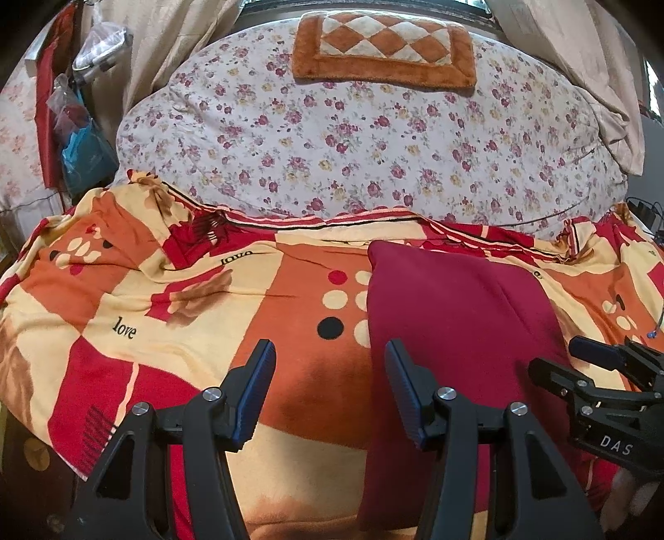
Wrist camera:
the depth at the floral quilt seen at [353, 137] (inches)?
Approximately 17.1 in.
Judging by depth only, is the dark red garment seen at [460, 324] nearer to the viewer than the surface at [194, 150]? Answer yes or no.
Yes.
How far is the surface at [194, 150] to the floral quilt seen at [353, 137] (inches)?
14.2 in or so.
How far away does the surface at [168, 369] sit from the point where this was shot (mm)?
The depth is 205 mm.
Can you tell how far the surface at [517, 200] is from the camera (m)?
Maybe 0.424 m.
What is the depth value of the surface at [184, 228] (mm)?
Its depth is about 407 mm.
